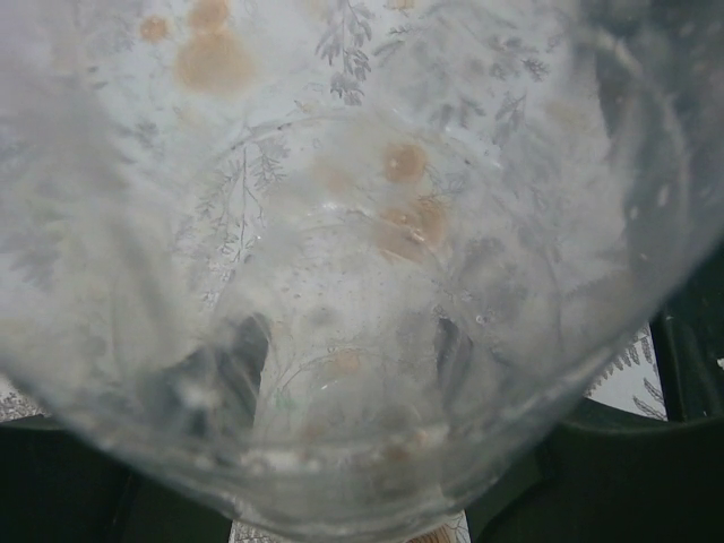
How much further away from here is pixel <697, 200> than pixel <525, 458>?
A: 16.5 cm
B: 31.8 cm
A: 16.5 cm
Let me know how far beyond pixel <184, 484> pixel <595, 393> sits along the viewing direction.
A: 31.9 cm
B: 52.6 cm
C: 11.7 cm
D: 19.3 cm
C: 11.7 cm
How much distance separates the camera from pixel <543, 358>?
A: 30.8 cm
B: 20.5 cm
B: 20.5 cm
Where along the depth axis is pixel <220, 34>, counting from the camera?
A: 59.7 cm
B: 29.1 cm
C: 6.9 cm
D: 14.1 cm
B: 29.1 cm
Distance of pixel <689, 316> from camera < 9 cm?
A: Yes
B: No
B: No
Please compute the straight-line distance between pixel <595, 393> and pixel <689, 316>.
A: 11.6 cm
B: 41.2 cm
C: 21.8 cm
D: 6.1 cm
D: 6.1 cm
